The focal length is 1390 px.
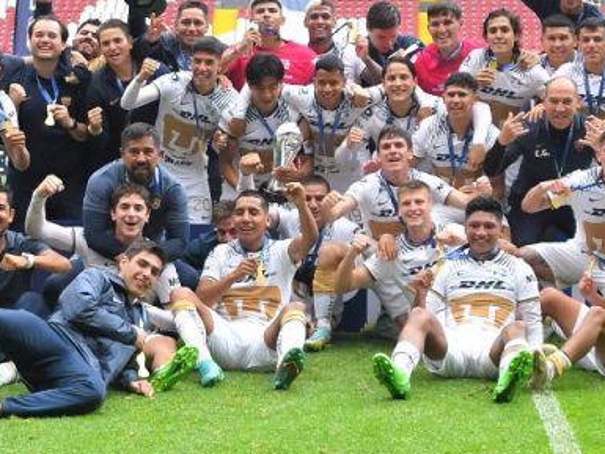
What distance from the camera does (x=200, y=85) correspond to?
8.73 metres

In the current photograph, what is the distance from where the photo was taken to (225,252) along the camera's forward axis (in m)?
7.78

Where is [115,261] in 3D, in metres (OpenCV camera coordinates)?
(-1.02, 0.19, 7.57)

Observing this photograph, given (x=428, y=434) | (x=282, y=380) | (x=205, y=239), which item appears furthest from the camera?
(x=205, y=239)

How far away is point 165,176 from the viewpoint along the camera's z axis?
782 cm

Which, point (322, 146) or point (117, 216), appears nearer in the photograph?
point (117, 216)

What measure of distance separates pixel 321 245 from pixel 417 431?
8.92ft

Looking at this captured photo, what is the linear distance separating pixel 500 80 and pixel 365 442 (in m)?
3.94

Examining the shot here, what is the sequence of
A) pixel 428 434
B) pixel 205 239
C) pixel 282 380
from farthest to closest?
pixel 205 239 → pixel 282 380 → pixel 428 434

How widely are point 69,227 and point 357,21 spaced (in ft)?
96.2

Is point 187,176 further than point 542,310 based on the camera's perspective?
Yes

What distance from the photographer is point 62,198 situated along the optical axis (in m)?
8.90

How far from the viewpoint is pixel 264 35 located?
926 cm

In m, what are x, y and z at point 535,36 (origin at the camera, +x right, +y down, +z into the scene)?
(6.16, -5.04, 36.72)

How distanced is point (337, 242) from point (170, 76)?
60.7 inches

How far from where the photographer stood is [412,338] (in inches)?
268

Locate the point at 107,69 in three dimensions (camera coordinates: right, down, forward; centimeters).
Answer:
(-125, -101, 891)

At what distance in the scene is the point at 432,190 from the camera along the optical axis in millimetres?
8267

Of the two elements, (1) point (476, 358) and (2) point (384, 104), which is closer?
(1) point (476, 358)

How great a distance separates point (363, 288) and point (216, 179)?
167cm

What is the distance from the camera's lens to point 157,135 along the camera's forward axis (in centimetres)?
900

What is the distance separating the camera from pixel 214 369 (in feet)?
23.0

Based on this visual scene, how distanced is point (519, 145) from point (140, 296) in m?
2.72
